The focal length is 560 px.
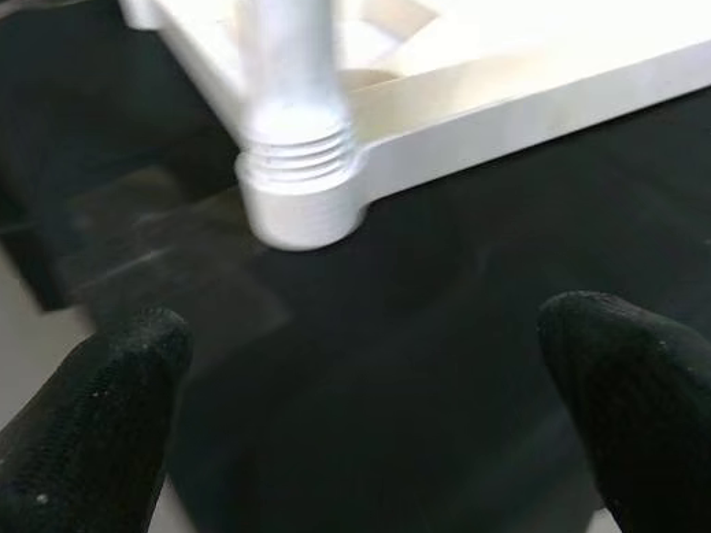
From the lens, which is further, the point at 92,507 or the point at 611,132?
the point at 611,132

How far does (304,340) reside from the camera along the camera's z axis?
0.678ft

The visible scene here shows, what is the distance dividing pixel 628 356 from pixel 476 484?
10.5 cm

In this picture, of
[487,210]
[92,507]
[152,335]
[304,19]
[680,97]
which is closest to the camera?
[92,507]

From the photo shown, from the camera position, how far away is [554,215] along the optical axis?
0.267 meters

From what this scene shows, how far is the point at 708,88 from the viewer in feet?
1.173

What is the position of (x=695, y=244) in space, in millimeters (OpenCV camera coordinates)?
(151, -10, 255)

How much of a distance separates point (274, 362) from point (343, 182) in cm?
7.8

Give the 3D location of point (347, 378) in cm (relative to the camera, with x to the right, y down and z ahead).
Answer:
(-0.3, 3.9, 19.5)

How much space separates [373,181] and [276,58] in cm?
7.5

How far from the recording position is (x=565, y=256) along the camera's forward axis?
246 millimetres

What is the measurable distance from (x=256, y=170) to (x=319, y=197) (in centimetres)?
2.8

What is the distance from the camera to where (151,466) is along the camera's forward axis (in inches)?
3.08

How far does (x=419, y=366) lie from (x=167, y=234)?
12.8cm

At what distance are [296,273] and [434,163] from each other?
9.2cm

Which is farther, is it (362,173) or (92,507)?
(362,173)

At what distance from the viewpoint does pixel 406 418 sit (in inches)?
7.22

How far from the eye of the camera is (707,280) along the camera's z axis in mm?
240

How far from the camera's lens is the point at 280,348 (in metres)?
0.204

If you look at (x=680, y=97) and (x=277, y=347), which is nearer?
(x=277, y=347)

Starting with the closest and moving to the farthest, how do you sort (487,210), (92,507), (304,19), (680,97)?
(92,507) < (304,19) < (487,210) < (680,97)

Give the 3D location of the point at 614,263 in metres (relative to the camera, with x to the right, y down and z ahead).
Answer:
(0.111, -0.001, 0.244)

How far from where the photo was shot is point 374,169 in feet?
0.829
